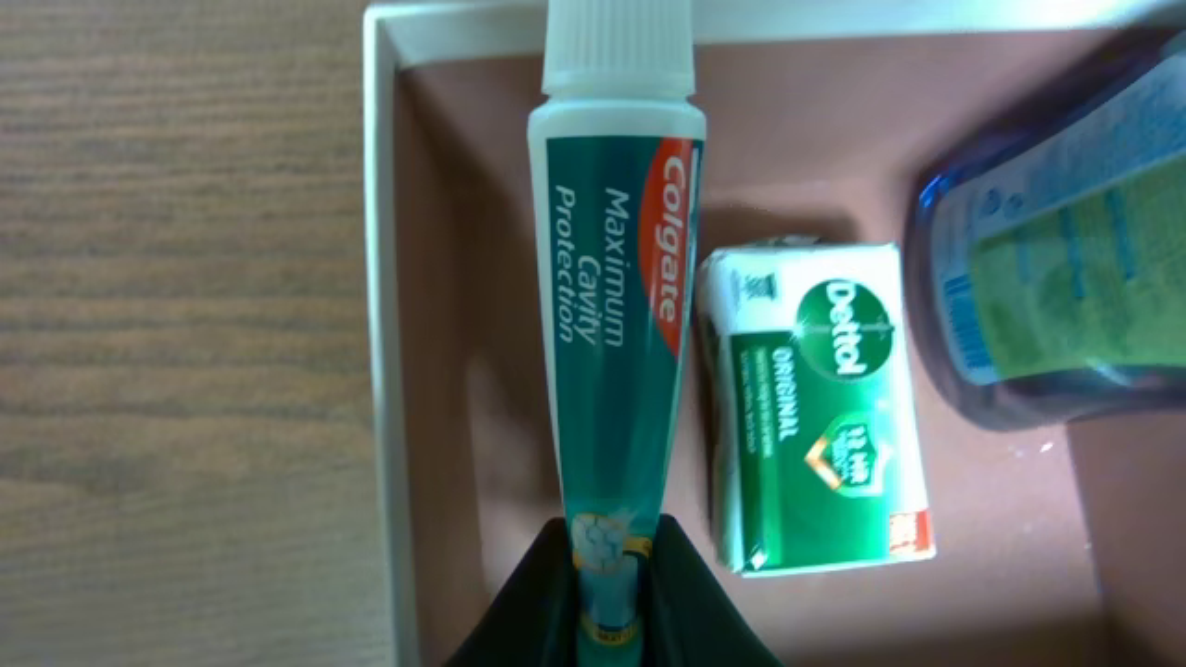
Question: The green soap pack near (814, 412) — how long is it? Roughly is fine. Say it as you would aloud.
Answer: nine centimetres

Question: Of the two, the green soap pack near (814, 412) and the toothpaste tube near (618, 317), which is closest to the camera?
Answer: the toothpaste tube

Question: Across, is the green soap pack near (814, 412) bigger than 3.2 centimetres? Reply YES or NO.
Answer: YES

